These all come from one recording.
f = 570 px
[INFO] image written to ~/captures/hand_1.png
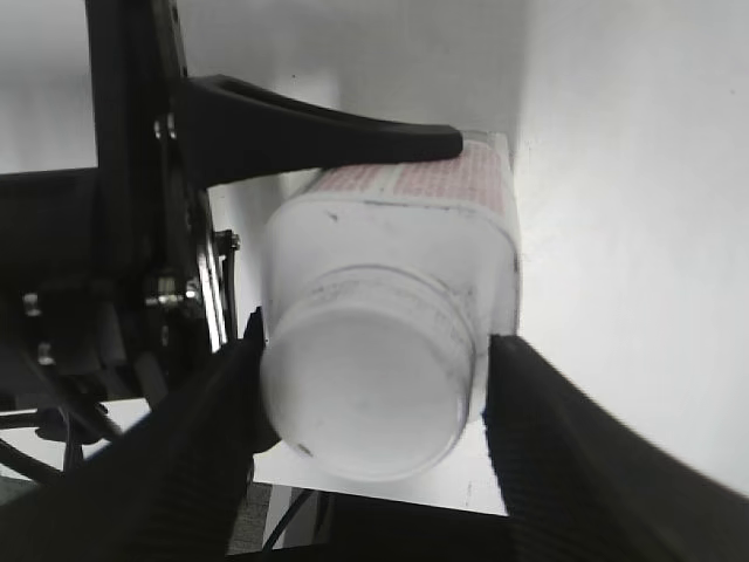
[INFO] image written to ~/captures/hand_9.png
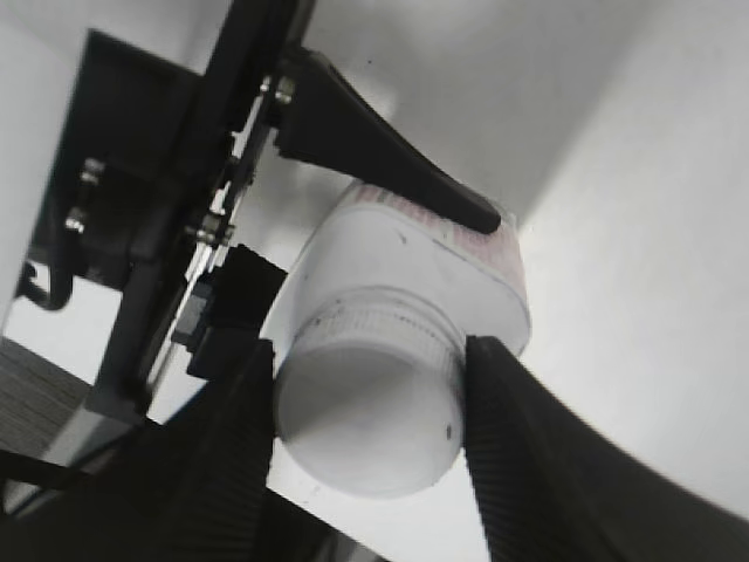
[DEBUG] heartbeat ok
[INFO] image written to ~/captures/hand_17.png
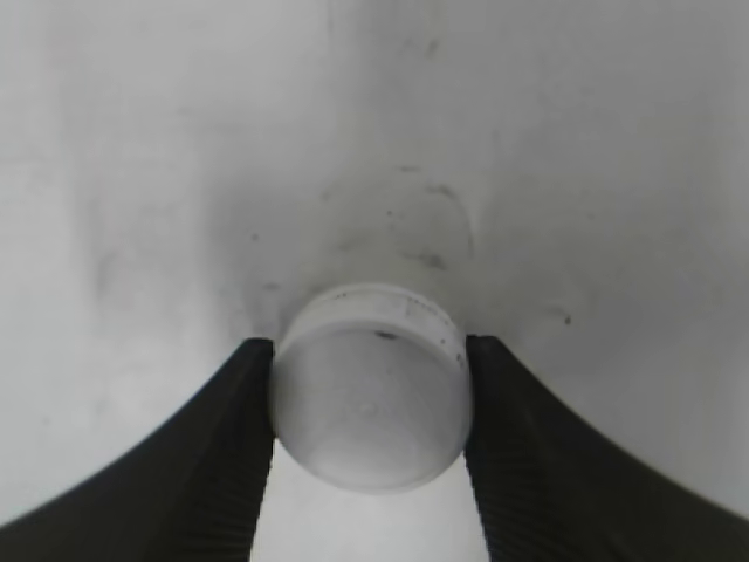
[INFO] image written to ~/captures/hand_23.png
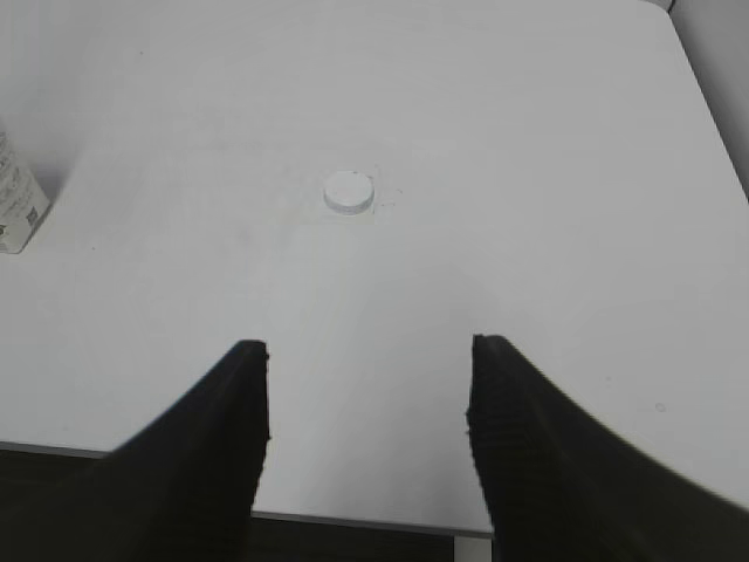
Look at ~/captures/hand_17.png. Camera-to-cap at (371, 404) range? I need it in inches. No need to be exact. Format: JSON {"result_in": 4}
